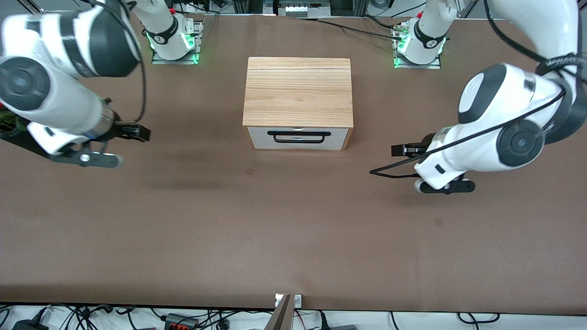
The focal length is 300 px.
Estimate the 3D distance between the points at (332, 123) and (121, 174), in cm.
79.5
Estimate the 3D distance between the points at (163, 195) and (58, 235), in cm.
37.3
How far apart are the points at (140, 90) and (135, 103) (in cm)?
6.0
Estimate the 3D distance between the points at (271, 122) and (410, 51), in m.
0.714
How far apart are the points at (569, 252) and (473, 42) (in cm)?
89.2
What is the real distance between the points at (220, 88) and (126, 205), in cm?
56.9
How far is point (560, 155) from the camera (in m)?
1.136
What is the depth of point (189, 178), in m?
1.102
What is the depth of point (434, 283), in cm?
98.3
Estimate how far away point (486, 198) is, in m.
1.077
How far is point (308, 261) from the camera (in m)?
1.008
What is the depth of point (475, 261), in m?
1.006
